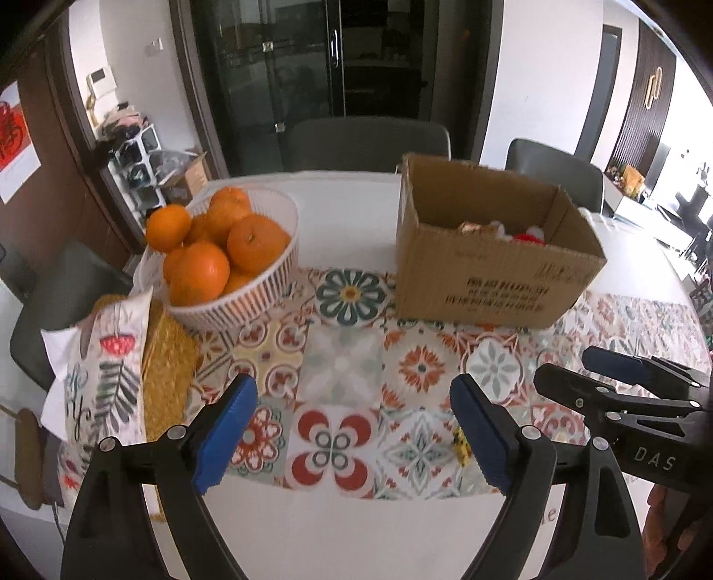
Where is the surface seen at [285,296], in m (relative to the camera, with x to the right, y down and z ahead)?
(-0.093, -0.009, 0.366)

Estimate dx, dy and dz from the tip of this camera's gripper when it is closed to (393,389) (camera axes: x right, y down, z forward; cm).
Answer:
(4.4, 6.0, 15.9)

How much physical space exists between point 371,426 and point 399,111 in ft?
5.28

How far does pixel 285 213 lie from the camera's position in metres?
0.39

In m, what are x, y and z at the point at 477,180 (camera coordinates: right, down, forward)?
(0.161, -0.159, 0.304)

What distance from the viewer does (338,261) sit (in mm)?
402

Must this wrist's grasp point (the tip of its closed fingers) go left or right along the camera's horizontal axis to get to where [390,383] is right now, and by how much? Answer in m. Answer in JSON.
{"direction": "right", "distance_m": 0.041}

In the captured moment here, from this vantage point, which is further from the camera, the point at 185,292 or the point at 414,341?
the point at 414,341

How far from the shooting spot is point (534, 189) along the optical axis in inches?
11.50

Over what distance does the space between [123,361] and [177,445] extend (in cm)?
18.0

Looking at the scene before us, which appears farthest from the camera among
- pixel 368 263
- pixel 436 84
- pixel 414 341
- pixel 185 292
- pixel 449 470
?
pixel 436 84

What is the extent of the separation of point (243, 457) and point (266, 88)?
1.57 metres

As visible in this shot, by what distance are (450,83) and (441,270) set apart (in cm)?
147.1

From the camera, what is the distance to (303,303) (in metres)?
0.36

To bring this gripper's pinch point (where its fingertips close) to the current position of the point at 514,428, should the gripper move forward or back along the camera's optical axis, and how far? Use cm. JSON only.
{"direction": "back", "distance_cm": 6.0}

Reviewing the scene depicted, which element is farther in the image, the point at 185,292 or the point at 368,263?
the point at 368,263

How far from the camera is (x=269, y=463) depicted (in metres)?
0.24

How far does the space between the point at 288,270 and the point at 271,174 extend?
365 mm

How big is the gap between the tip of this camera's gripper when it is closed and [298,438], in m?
0.18

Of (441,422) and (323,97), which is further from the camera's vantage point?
(323,97)

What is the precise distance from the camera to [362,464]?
0.798 feet

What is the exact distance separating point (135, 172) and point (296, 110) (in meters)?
1.03

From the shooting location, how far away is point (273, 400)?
0.28 meters

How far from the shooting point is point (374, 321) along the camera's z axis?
0.34 meters

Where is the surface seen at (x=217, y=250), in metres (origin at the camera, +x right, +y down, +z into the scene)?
(-0.149, -0.058, 0.271)

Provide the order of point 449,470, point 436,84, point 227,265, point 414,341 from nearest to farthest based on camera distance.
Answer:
point 449,470 → point 227,265 → point 414,341 → point 436,84

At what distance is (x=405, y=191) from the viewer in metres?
0.26
